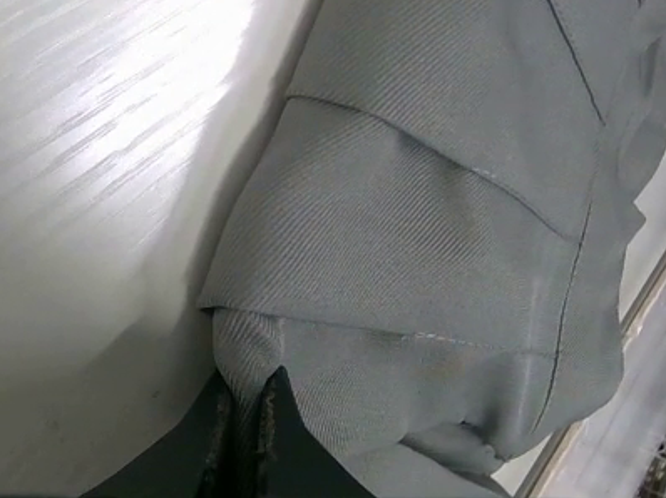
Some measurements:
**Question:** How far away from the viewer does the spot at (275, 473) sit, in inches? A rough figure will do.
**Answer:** Roughly 3 in

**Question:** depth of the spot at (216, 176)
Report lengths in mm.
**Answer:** Roughly 128 mm

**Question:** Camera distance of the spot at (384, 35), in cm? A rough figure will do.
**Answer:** Roughly 14 cm

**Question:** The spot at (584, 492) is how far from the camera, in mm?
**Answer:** Roughly 550 mm

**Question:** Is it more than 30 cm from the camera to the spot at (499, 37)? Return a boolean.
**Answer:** False

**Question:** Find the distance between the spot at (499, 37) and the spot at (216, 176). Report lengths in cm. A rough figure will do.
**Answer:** Roughly 8 cm

